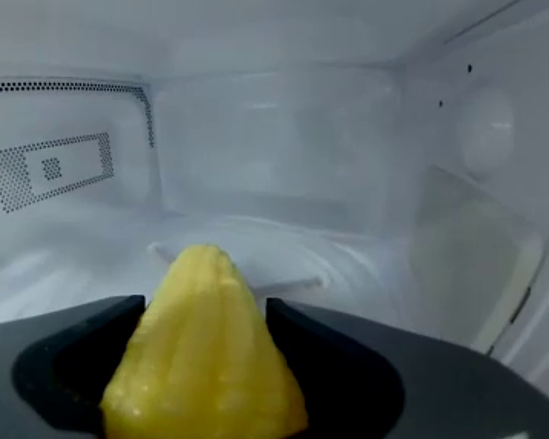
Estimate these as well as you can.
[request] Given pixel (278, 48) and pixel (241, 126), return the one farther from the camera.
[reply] Pixel (241, 126).
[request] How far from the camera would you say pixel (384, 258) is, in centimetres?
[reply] 22.6 cm.
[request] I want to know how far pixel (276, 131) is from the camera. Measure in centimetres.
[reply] 24.6 cm.
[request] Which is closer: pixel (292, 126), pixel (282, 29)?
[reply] Pixel (282, 29).
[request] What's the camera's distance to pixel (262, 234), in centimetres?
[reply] 25.0 cm.
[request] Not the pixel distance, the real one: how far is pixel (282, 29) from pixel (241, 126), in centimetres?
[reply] 11.5 cm.
